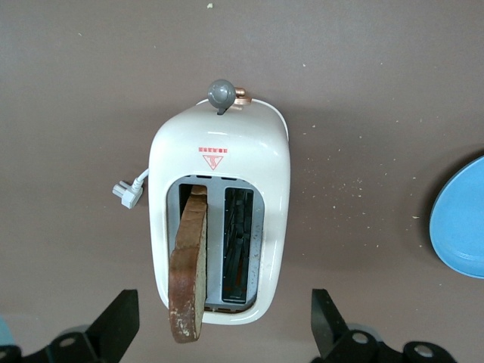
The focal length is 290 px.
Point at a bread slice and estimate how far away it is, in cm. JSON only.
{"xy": [187, 277], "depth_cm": 21.0}
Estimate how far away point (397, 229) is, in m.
0.429
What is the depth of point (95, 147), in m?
0.422
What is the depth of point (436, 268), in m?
0.446
